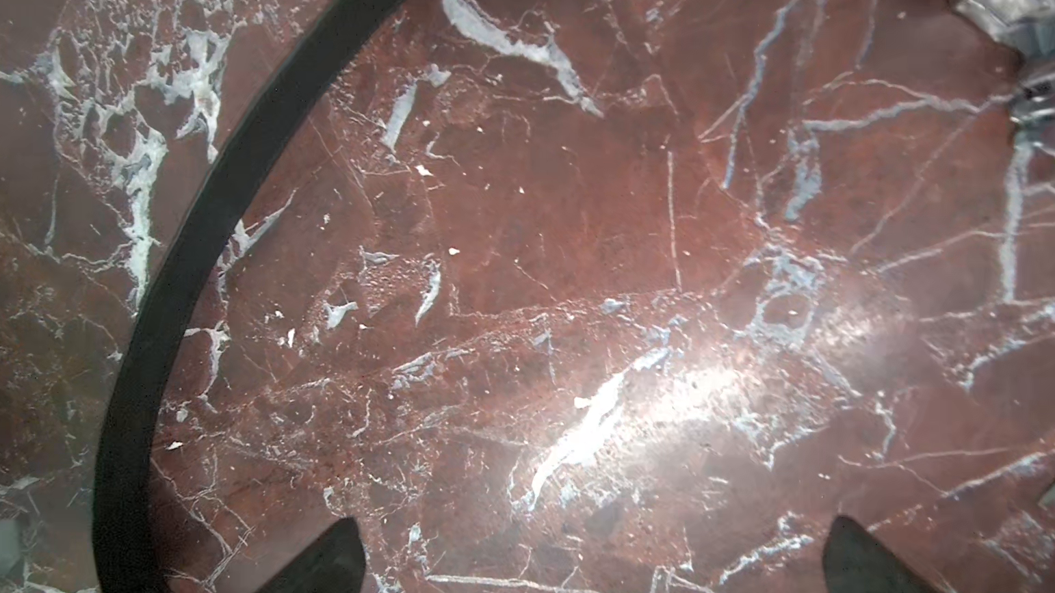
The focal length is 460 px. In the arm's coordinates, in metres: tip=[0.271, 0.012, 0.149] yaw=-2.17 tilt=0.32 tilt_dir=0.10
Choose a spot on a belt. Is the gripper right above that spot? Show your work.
Belt: at (180, 272)
Going straight down, the gripper lands at: (652, 323)
Gap right in the picture ≈ -0.279 m
Gap up in the picture ≈ 0.012 m
Picture right, in the arm's axes = (cos(yaw), sin(yaw)) = (cos(-2.17), sin(-2.17)) = (-0.564, -0.826)
Picture up, in the arm's axes = (-sin(yaw), cos(yaw)) = (0.826, -0.564)
Move = gap right × picture right + gap up × picture up = -0.279 × (-0.564, -0.826) + 0.012 × (0.826, -0.564) = (0.167, 0.224) m
New position = tip + move = (0.271, 0.012) + (0.167, 0.224) = (0.438, 0.236) m
Length of the move = √(0.167² + 0.224²) = 0.279 m
Lined up (within 0.02 m)? 0.279 ≥ 0.02, so no
